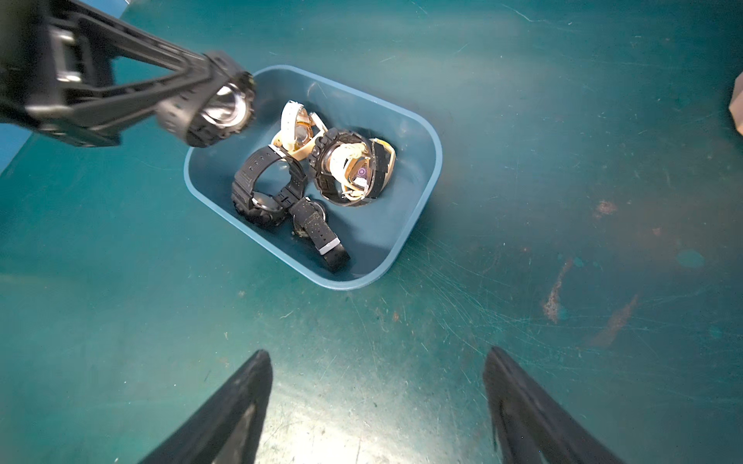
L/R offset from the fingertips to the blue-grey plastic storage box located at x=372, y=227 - 3 millimeters to the left
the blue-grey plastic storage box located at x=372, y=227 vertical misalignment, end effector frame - 42 millimeters down
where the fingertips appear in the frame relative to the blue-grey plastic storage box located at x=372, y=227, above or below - below
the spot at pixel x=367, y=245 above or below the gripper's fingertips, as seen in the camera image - above
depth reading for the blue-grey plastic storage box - 282 millimeters
